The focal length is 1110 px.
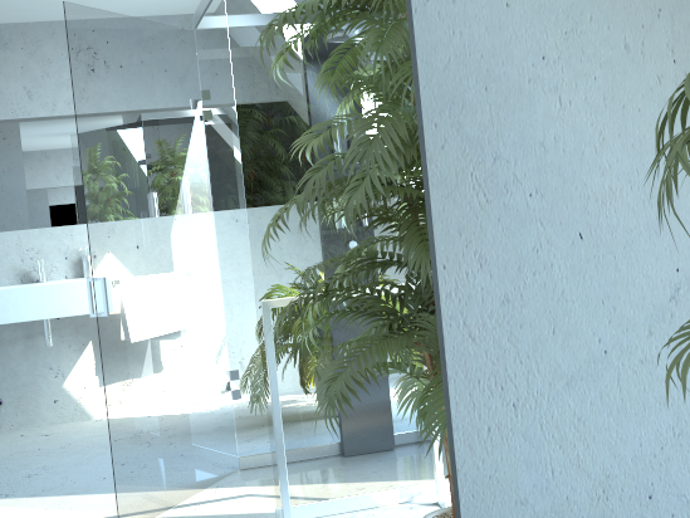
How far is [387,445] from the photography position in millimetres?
2024

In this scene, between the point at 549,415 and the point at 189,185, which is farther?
the point at 549,415

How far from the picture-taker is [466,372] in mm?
2038

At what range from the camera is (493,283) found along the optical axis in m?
2.05

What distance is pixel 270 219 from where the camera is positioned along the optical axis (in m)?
1.96

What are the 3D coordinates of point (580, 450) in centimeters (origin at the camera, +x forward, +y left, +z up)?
(210, -44, -36)

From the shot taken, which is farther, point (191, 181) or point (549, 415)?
point (549, 415)

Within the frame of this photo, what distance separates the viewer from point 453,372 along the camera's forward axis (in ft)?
6.67

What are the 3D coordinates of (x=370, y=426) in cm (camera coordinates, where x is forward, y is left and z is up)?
(201, -5, -30)

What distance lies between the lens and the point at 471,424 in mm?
2043

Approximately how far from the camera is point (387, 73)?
2.01 metres

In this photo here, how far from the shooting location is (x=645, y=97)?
2111mm

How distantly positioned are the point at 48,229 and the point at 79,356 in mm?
220

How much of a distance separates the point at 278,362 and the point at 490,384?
0.40 m

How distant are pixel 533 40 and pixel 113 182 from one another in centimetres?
81

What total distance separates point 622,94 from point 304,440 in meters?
0.88

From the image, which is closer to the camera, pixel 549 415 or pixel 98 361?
pixel 98 361

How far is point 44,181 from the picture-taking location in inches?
73.8

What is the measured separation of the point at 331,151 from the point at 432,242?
0.81 feet

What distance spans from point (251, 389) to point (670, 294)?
0.82 m

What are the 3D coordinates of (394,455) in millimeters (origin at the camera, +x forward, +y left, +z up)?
(2028, -89, -357)
